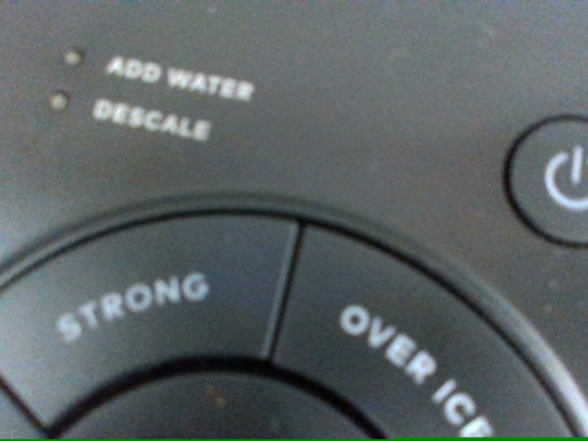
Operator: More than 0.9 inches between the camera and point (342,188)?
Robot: Yes.
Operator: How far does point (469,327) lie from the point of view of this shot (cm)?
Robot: Its depth is about 4.9 centimetres.
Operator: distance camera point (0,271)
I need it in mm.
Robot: Close to 52 millimetres.
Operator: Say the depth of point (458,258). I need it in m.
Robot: Point (458,258) sits about 0.051 metres away.
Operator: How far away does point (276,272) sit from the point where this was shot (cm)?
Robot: Estimated at 5.1 centimetres.
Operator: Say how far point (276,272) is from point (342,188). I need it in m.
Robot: Approximately 0.010 metres.
